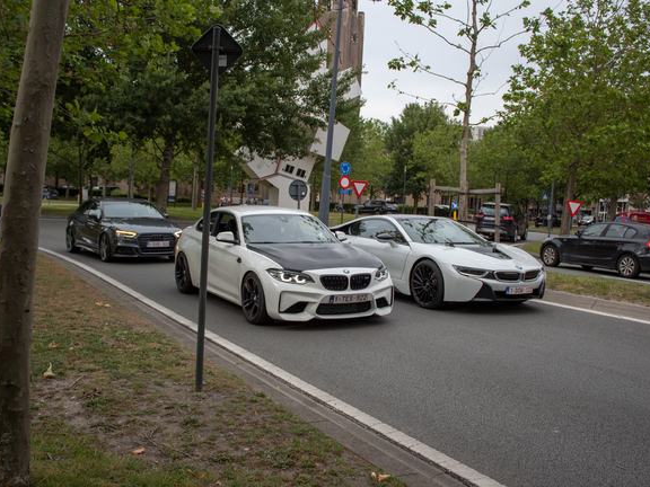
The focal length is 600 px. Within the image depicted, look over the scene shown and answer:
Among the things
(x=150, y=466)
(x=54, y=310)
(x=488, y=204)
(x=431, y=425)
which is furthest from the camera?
(x=488, y=204)

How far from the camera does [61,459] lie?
125 inches

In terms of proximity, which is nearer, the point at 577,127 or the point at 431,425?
the point at 431,425

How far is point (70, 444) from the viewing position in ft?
11.1

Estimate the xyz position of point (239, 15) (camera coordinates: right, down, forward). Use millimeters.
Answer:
(-4122, -11051, 28848)

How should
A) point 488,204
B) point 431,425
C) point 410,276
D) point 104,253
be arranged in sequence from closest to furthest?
point 431,425
point 410,276
point 104,253
point 488,204

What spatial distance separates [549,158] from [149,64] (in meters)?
20.6

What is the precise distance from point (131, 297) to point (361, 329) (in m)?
3.88

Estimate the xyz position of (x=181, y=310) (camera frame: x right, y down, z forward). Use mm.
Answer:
(-2024, 945, 8377)

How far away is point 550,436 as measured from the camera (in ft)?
13.6

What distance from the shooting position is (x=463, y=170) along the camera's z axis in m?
18.0

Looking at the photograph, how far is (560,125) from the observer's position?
27.0 meters

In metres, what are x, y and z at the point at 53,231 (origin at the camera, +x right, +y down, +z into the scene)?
(-10.47, -0.46, 22.91)

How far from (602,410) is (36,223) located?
428cm

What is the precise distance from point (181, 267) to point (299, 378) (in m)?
5.18

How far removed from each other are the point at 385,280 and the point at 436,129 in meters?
62.1

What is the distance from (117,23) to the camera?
36.2ft

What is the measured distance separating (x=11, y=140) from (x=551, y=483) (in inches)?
132

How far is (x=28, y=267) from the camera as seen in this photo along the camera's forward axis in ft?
8.79

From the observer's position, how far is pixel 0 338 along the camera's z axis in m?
2.66

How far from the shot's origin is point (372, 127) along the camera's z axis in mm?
72973

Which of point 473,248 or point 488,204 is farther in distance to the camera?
point 488,204

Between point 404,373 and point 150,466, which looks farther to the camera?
point 404,373
